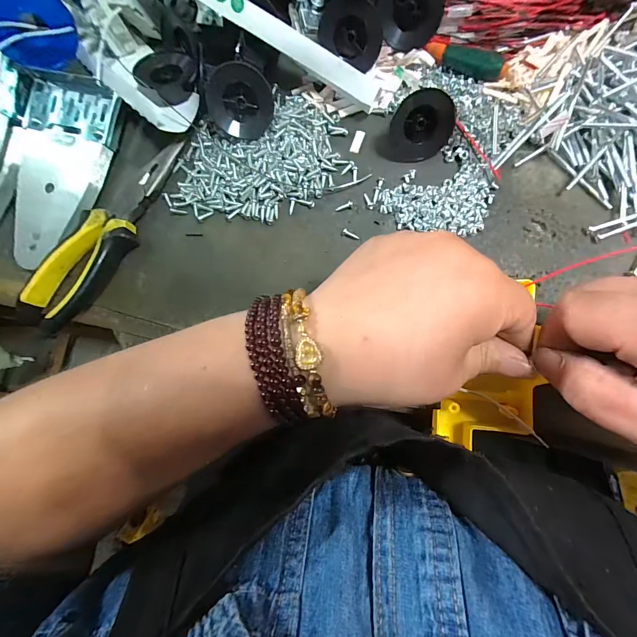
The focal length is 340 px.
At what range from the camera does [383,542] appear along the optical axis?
0.478 ft

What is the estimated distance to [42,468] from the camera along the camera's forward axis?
0.154 m

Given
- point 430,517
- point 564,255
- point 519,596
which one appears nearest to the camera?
point 519,596

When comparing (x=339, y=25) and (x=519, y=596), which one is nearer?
(x=519, y=596)

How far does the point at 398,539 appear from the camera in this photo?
14.6cm

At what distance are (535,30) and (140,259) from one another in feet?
1.197

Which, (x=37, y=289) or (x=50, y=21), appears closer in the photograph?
(x=37, y=289)

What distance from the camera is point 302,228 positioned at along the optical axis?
277 millimetres

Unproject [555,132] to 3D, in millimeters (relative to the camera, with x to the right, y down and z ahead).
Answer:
(174, -136, 238)

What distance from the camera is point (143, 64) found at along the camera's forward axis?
0.291 meters

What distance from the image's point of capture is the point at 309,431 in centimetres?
20.2

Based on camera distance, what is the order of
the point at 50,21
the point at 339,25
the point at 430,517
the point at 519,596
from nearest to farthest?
the point at 519,596
the point at 430,517
the point at 339,25
the point at 50,21

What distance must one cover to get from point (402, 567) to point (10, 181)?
412 millimetres

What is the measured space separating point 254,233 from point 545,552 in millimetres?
262

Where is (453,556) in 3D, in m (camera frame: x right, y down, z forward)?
(0.056, 0.098, 0.136)

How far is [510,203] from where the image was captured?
0.246 m

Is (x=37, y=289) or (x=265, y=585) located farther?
(x=37, y=289)

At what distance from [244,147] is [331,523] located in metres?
0.274

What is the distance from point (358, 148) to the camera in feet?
0.907

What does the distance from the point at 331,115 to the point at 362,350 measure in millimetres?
237

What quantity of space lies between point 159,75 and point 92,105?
66 millimetres

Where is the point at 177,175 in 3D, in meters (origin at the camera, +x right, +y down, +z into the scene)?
(-0.118, -0.121, 0.297)

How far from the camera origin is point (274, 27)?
0.257 m
